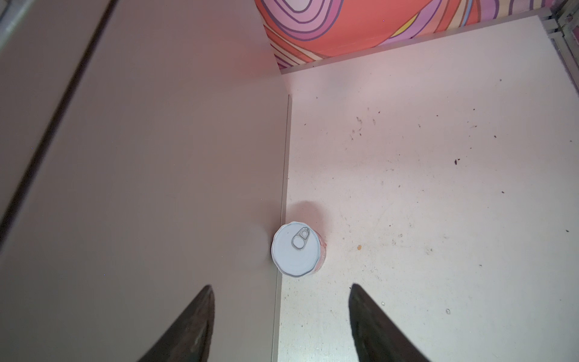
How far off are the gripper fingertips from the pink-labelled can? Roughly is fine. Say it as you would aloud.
two hundred thirteen millimetres

